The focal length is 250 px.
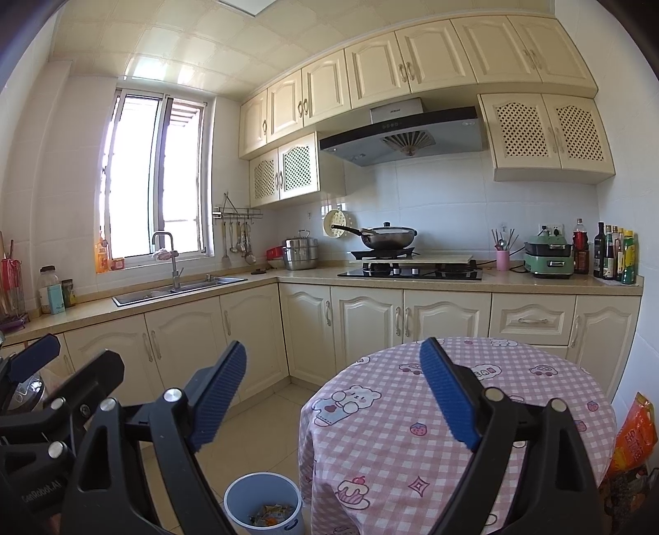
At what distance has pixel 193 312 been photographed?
1.098 m

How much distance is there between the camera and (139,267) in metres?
1.285

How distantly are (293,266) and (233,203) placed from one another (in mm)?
731

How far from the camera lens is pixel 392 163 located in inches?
63.45

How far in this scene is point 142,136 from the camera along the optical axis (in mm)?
1283

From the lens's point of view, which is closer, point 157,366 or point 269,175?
point 157,366

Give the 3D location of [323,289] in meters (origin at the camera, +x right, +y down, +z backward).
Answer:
(-0.045, 0.071, -1.378)

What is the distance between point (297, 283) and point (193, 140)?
152.2 centimetres

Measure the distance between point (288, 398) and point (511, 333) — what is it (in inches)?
52.69

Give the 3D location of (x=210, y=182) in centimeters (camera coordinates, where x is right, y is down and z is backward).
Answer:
(-93.7, -71.8, -171.0)

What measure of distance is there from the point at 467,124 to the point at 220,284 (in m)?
1.531

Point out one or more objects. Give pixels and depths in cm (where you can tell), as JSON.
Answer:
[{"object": "speckled stone counter", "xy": [255, 278], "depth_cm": 151.5}, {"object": "orange bag", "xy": [634, 432]}]

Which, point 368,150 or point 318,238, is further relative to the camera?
point 318,238

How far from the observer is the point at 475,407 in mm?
69

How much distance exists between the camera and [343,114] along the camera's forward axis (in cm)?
131.5

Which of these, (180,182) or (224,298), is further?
(180,182)

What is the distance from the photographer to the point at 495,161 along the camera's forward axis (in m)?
0.982

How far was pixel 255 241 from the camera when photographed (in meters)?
2.079
